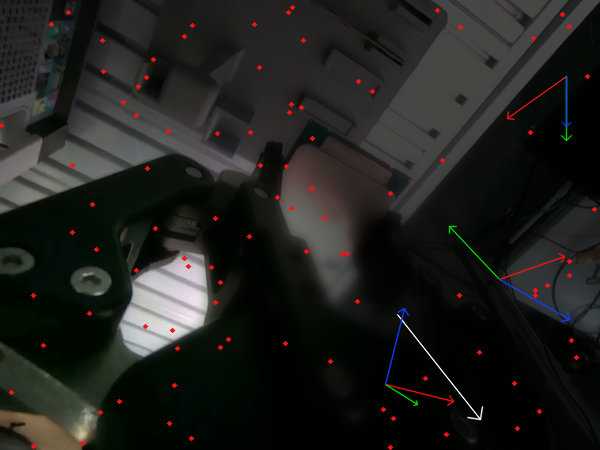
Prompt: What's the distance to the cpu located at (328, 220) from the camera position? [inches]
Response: 6

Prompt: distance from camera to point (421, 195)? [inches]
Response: 16

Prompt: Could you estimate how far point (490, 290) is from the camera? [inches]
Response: 44

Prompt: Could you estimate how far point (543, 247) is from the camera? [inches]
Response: 50

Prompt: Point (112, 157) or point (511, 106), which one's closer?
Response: point (112, 157)

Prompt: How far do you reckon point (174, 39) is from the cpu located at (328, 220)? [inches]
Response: 11

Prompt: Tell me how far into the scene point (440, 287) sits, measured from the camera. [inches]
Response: 4

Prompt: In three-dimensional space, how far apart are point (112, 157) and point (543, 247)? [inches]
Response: 54

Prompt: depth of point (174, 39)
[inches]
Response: 13

